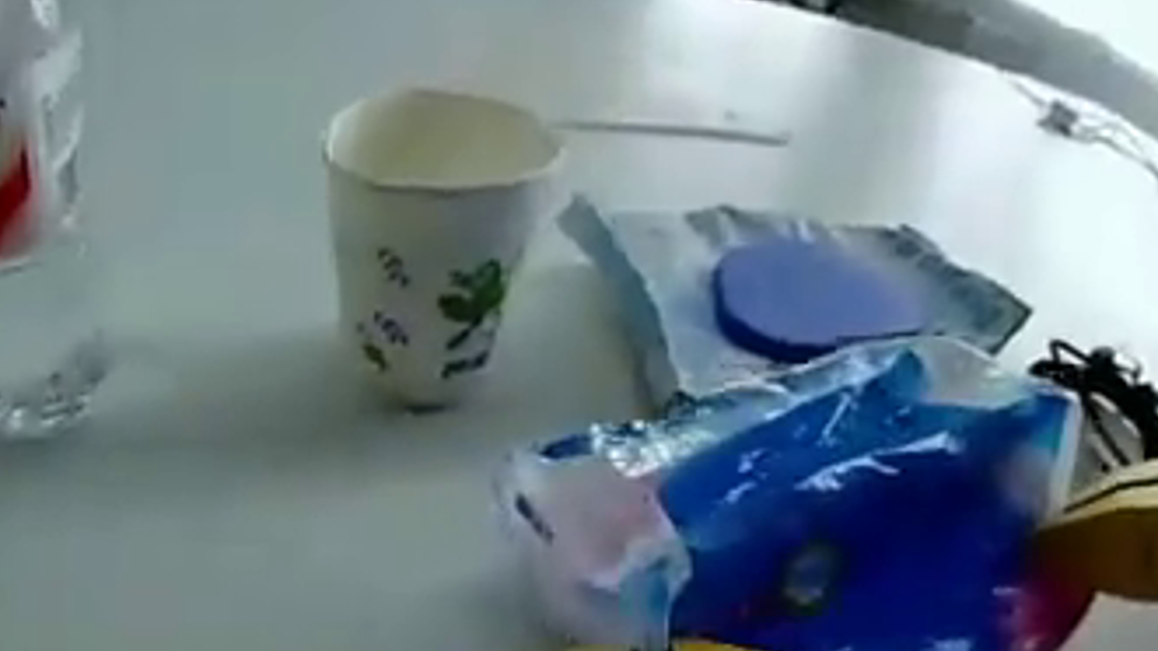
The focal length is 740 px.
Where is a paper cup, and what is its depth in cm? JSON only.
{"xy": [421, 239], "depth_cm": 18.2}
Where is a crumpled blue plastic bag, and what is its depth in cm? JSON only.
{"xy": [837, 547], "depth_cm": 14.5}
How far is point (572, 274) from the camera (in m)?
0.309
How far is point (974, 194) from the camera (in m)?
0.557
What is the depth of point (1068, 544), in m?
0.163
